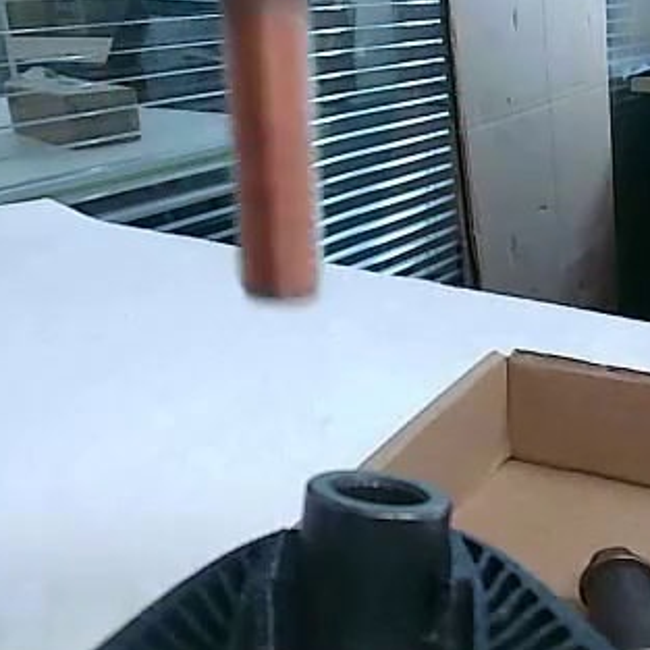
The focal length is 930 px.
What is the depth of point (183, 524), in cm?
31.8
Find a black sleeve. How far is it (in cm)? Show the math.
Location: (358, 642)
Edge pixels: (287, 617), (446, 637)
Size in pixels = √((446 − 287)² + (637 − 617)²) = 160 px
Physical size ≈ 2.1 cm
Depth = focal length × physical size / size in pixels = 930 × 2.1 / 160 = 12.2 cm
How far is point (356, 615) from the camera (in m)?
0.117
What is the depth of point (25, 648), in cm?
25.9
